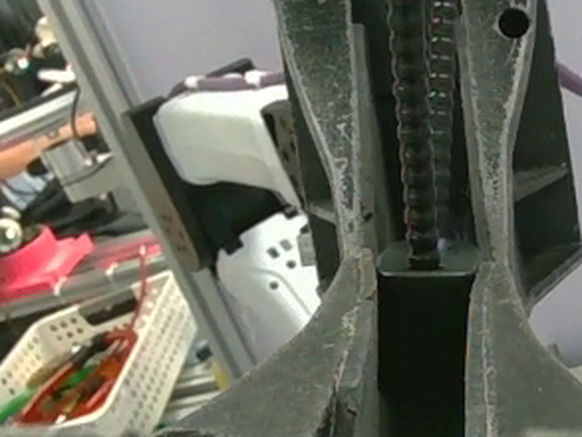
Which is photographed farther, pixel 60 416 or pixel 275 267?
pixel 60 416

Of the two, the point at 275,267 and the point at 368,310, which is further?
the point at 275,267

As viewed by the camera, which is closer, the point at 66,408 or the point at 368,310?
the point at 368,310

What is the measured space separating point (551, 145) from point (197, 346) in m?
0.93

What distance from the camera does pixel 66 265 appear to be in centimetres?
148.8

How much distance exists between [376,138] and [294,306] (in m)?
0.40

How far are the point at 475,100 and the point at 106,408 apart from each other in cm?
78.0

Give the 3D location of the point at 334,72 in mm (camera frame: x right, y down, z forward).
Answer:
(11, -35, 205)

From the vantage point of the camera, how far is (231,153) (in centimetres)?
51.0

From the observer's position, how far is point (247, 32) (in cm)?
76.0

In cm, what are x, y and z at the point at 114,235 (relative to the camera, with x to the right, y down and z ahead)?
(-29.3, 2.7, 157.2)

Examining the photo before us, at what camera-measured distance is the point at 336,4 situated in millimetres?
213

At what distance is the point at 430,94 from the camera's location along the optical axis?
13.6cm

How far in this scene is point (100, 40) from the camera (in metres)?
0.78

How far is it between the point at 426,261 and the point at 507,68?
2.98 inches

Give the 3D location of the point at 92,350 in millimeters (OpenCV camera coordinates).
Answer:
(-234, 159, 1129)

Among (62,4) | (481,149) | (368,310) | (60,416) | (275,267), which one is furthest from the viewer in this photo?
(60,416)

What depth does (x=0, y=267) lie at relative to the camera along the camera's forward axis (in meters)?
1.51

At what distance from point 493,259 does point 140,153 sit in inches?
18.52

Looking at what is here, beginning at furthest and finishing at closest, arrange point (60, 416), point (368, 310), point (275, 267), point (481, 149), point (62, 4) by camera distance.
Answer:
point (60, 416)
point (62, 4)
point (275, 267)
point (481, 149)
point (368, 310)

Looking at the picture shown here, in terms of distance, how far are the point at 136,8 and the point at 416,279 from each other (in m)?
0.69

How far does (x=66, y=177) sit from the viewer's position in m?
1.01

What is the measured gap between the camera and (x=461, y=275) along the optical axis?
5.07 inches
